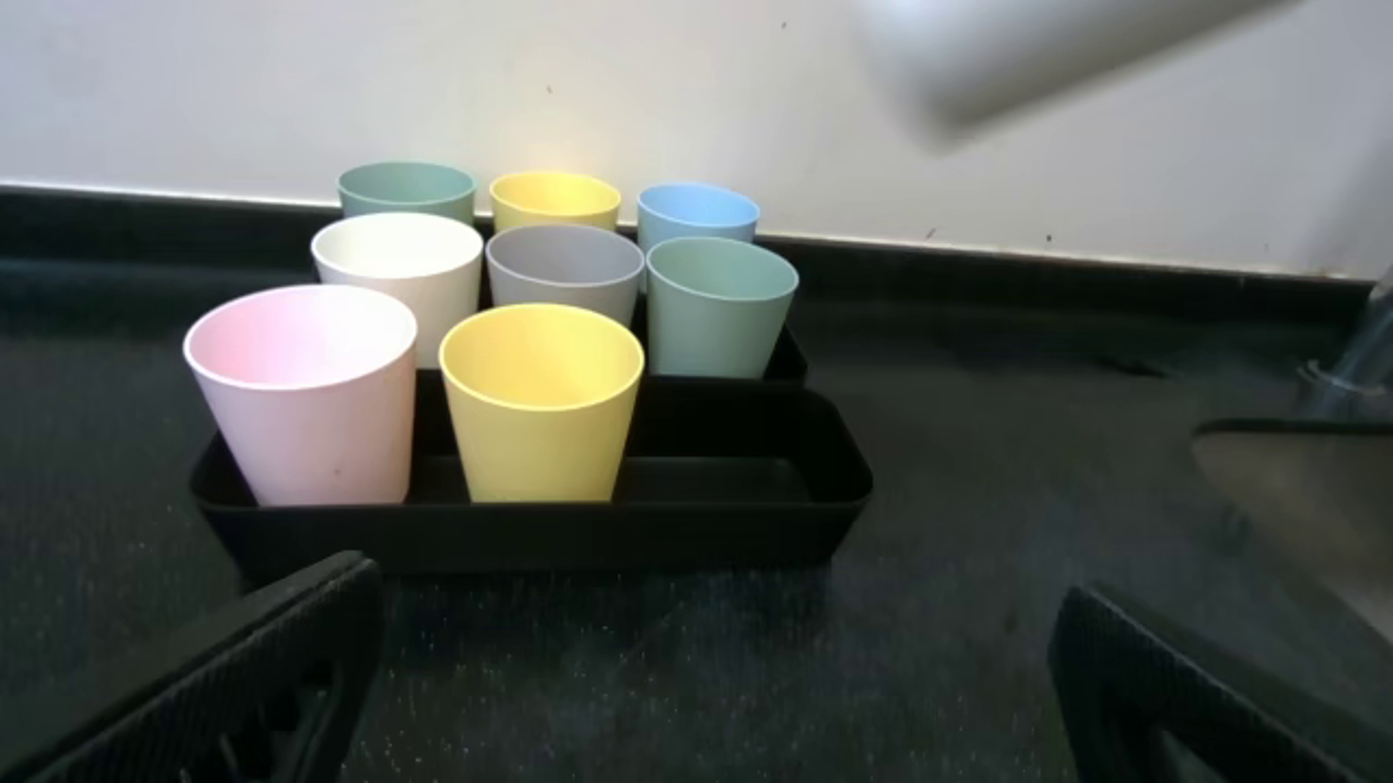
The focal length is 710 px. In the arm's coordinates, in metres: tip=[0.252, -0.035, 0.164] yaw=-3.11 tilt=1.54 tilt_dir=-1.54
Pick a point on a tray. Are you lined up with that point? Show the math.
Tray: at (651, 523)
Spot straight below the gripper: below the picture
Error right in the picture ≈ -0.009 m
Error up in the picture ≈ 0.146 m
Picture right, in the arm's axes = (cos(yaw), sin(yaw)) = (cos(-3.11), sin(-3.11)) = (-1.000, -0.032)
Picture up, in the arm's axes = (-sin(yaw), cos(yaw)) = (0.032, -1.000)
Move = error right * picture right + error up * picture up = -0.009 * (-1.000, -0.032) + 0.146 * (0.032, -1.000) = (0.014, -0.146) m
New position = tip + move = (0.252, -0.035) + (0.014, -0.146) = (0.266, -0.181) m
Length of the move = sqrt(0.014^2 + (-0.146)^2) = 0.147 m
Lined up (within 0.02 m)? 0.147 >= 0.02, so no
